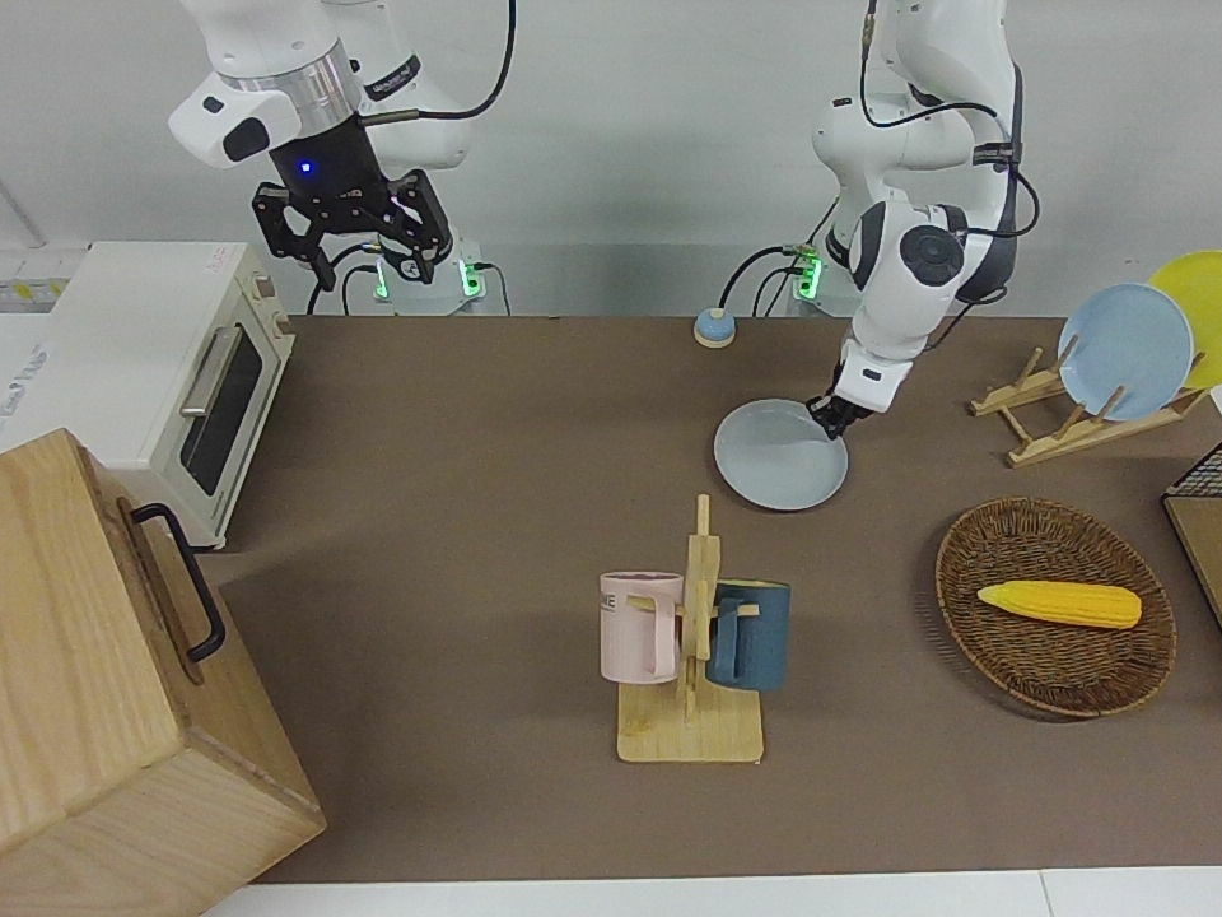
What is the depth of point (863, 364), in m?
0.906
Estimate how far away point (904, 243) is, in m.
0.809
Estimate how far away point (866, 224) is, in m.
0.887
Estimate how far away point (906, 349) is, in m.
0.885
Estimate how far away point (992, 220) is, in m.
0.877
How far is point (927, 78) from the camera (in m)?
0.863
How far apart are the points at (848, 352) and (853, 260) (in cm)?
10.6
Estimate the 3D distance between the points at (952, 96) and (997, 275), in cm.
20.4
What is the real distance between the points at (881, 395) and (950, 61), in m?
0.360
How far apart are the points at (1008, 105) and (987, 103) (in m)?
0.024
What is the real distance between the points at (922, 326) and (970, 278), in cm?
10.1
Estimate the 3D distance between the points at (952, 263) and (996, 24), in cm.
26.0
